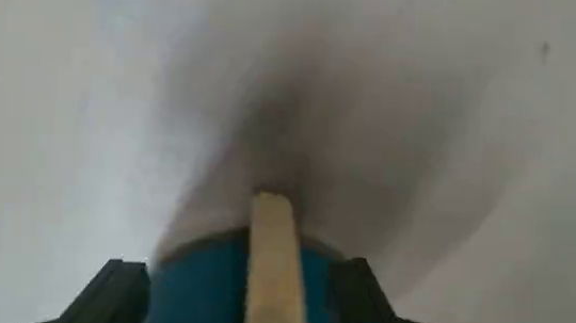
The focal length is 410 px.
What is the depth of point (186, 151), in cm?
32.5
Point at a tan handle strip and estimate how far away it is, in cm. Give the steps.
Position in the image: (270, 268)
Edges: (248, 267), (301, 269)
Size in the image = √((301 − 248)² + (269 − 267)²) = 53 px
Physical size ≈ 3.5 cm
Depth = focal length × physical size / size in the image = 410 × 3.5 / 53 = 27.1 cm
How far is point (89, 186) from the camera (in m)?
0.339
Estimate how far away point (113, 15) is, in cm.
27.4
